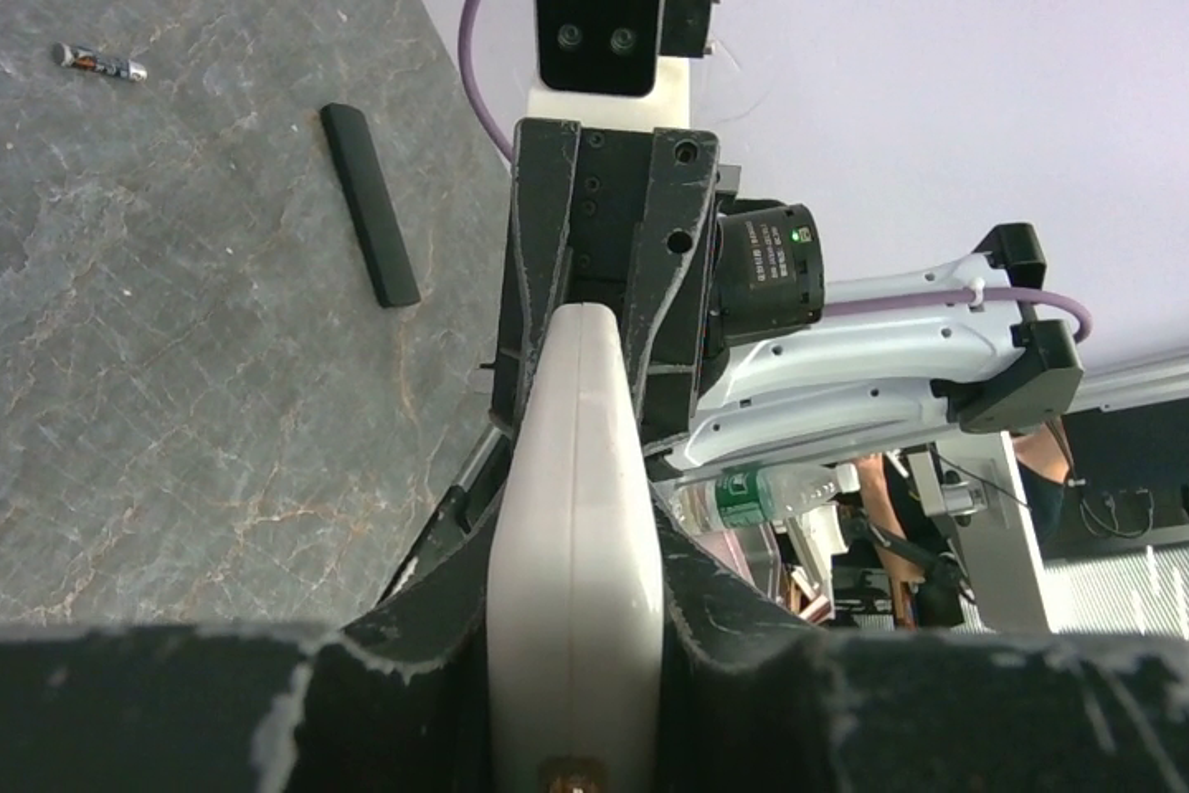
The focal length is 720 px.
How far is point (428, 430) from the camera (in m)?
0.529
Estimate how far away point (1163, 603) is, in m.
3.928
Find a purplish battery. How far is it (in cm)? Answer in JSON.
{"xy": [75, 56], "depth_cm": 34.7}
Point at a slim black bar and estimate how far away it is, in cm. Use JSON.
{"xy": [347, 124], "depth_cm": 51.5}
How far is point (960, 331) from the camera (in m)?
0.388
